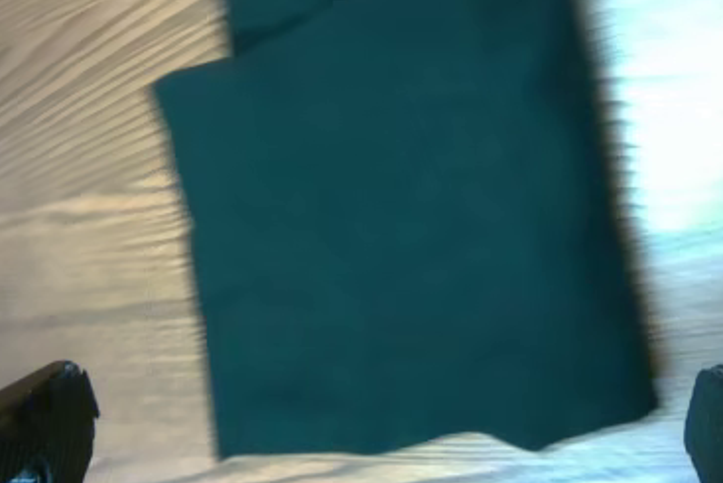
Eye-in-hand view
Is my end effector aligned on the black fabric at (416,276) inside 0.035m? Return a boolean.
False

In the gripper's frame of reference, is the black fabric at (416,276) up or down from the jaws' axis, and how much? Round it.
Down: 3in

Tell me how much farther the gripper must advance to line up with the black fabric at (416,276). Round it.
About 5in

